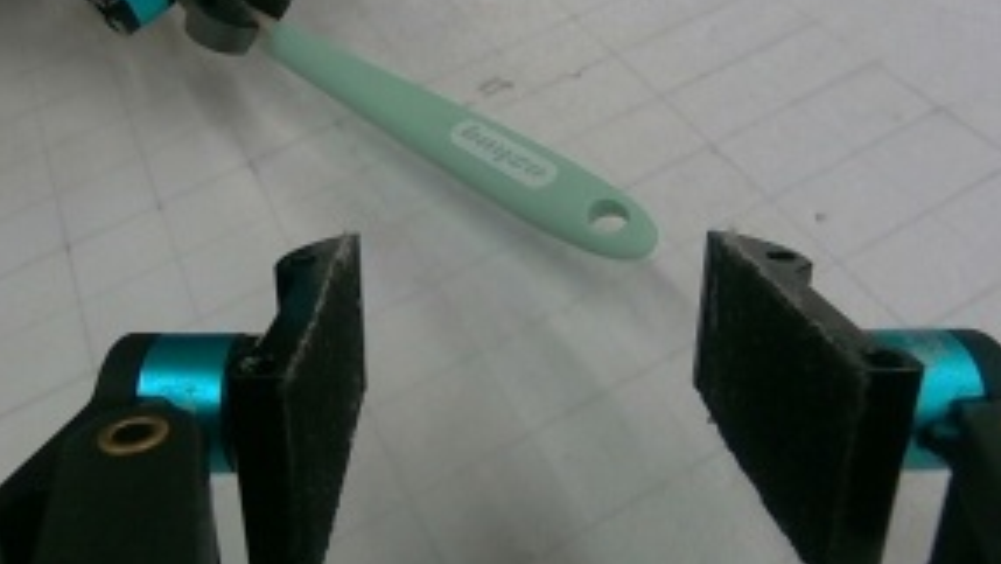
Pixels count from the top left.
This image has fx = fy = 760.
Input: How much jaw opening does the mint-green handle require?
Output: 1.2 centimeters.
